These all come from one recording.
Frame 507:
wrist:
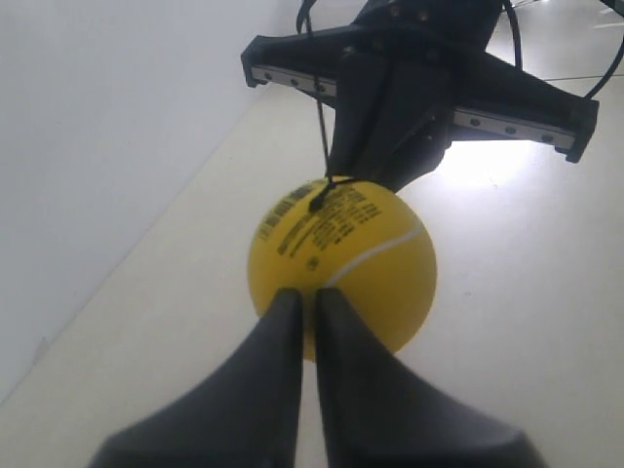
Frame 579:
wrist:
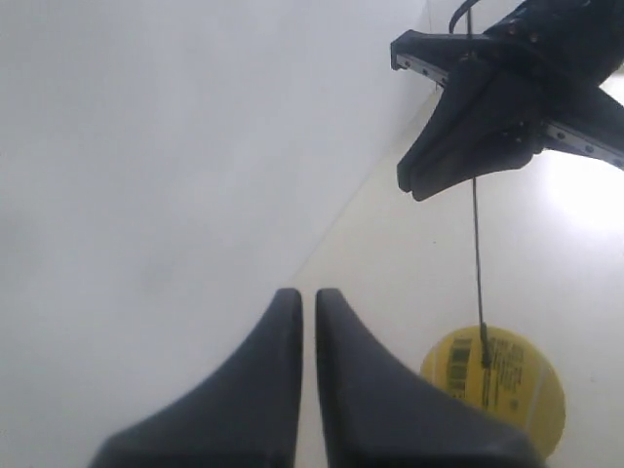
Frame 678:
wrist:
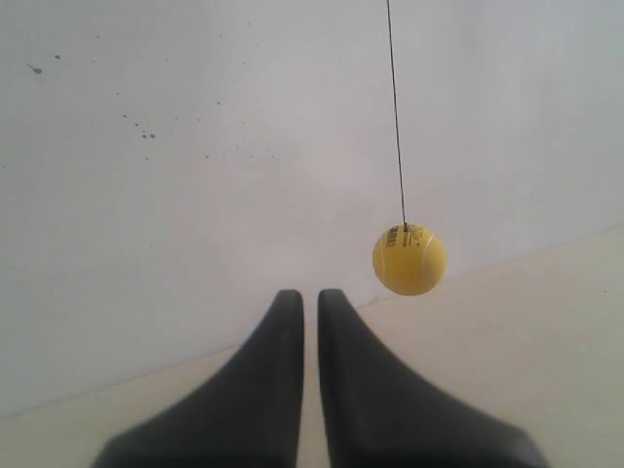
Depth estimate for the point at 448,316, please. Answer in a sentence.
The camera's distance to the point at 448,316 comes out to 703 mm.
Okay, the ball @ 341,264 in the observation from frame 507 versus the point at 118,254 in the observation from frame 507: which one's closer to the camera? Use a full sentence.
Between the point at 118,254 in the observation from frame 507 and the ball @ 341,264 in the observation from frame 507, the nearer to the camera turns out to be the ball @ 341,264 in the observation from frame 507.
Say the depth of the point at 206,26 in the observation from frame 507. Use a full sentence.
The point at 206,26 in the observation from frame 507 has a depth from the camera of 641 mm.
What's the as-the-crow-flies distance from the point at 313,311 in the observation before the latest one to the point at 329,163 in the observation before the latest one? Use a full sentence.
Measured point to point, the point at 313,311 in the observation before the latest one and the point at 329,163 in the observation before the latest one are 601 mm apart.
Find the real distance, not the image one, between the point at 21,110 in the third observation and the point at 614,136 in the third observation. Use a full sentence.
In the real scene, the point at 21,110 in the third observation and the point at 614,136 in the third observation are separated by 905 mm, point to point.
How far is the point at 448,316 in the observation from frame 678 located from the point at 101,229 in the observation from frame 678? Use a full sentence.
The point at 448,316 in the observation from frame 678 and the point at 101,229 in the observation from frame 678 are 489 mm apart.
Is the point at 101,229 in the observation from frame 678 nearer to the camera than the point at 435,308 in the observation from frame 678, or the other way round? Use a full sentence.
Between the point at 435,308 in the observation from frame 678 and the point at 101,229 in the observation from frame 678, the lens is nearest to the point at 101,229 in the observation from frame 678.
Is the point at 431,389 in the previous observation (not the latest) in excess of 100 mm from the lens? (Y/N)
N.
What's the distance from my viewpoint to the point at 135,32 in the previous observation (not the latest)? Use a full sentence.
From the lens, the point at 135,32 in the previous observation (not the latest) is about 395 mm away.
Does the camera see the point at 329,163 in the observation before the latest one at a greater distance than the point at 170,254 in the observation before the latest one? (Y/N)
Y.
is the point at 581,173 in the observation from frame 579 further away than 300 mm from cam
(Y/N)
Y.
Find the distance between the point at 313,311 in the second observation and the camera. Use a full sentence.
Measured from the camera, the point at 313,311 in the second observation is 110 mm away.
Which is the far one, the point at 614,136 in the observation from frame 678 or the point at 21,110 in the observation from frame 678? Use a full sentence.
Measured from the camera, the farther of the point at 614,136 in the observation from frame 678 and the point at 21,110 in the observation from frame 678 is the point at 614,136 in the observation from frame 678.
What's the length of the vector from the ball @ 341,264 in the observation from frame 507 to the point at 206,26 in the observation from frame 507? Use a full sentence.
The distance from the ball @ 341,264 in the observation from frame 507 to the point at 206,26 in the observation from frame 507 is 595 mm.
